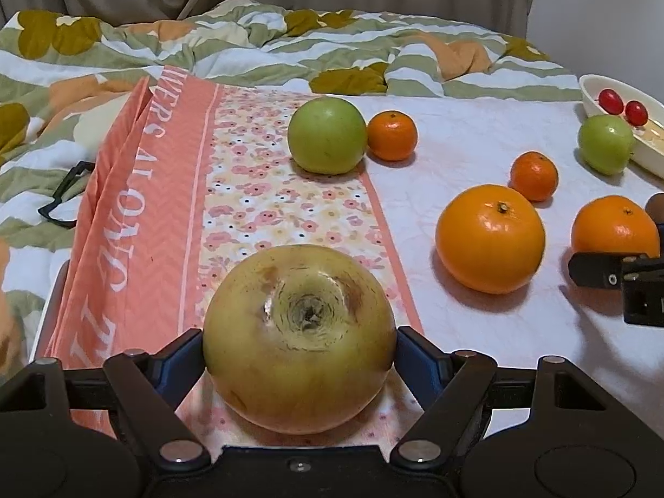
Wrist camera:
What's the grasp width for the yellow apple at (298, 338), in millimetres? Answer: about 64 mm
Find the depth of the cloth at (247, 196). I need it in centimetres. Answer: about 25 cm
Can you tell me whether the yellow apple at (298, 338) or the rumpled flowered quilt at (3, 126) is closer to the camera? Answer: the yellow apple
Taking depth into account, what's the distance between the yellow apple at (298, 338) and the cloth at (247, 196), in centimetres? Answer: about 15 cm
